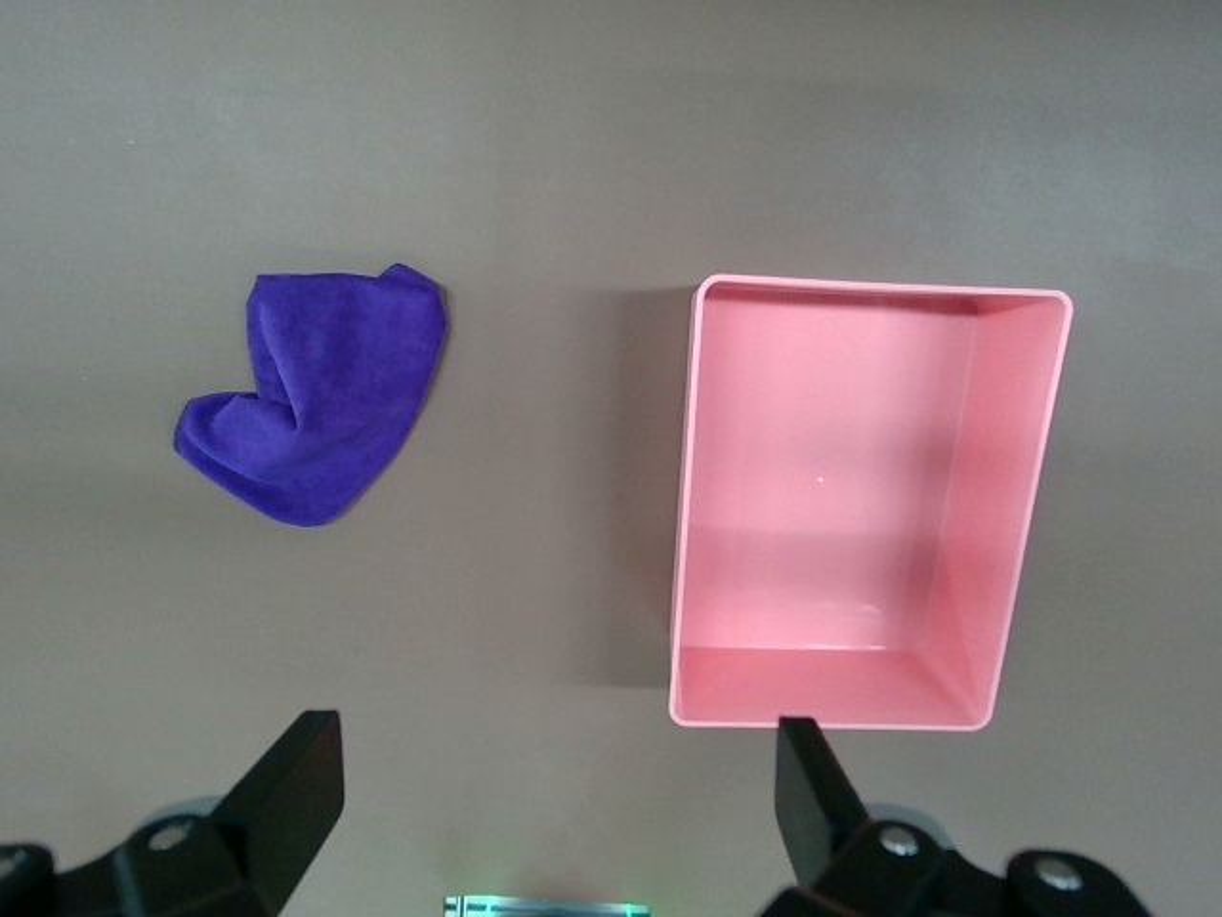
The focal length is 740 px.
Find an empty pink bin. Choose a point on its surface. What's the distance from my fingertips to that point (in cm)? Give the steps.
Where the fingertips would meet: pixel (567, 730), depth ≈ 16.4 cm
Empty pink bin: pixel (862, 497), depth ≈ 59.4 cm
Ahead = object depth - fingertip depth = 59.4 - 16.4 = 43.0 cm
Right of the fingertips ≈ 20.9 cm
Down from the fingertips ≈ -3.1 cm
Total distance = √(ahead² + right² + down²) = √(43.0² + 20.9² + (-3.1)²) = 47.9 cm
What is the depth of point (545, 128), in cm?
52.3
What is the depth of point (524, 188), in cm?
53.3
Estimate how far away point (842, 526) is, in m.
0.600
